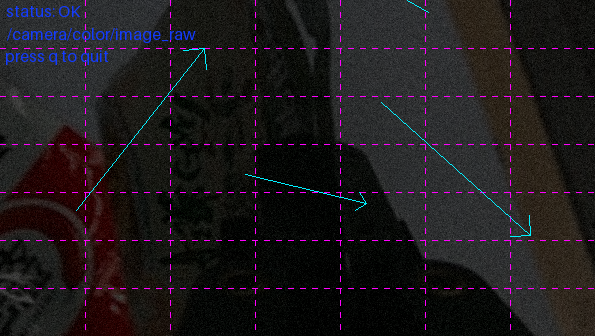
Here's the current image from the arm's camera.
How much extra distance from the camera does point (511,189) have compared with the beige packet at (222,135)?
34.7 cm
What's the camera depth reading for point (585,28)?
163.6 cm
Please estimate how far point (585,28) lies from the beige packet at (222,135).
173.3 cm
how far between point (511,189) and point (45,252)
35.7 cm
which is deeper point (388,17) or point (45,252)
Point (388,17)
